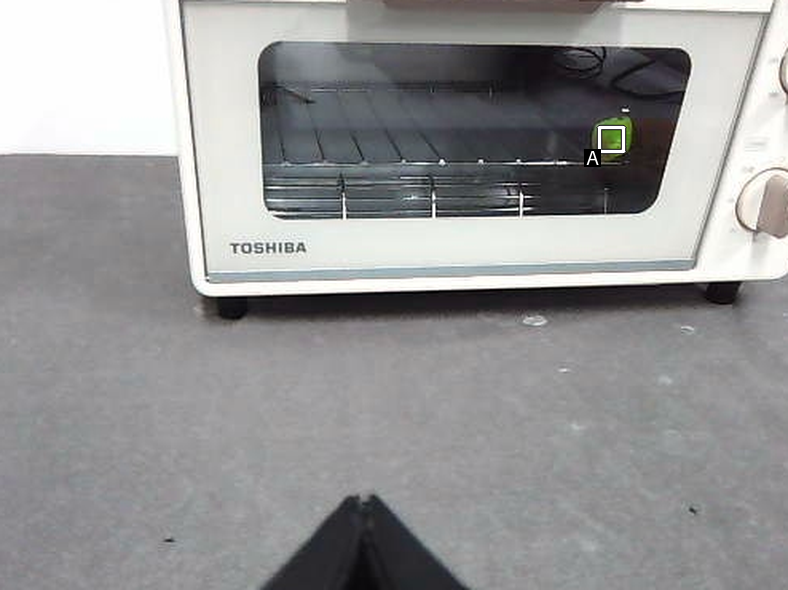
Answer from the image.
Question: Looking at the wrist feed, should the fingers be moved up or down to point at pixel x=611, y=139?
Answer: Up.

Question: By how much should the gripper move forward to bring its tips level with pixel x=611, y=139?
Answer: 0.312 m.

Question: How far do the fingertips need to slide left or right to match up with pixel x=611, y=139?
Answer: 0.135 m to the right.

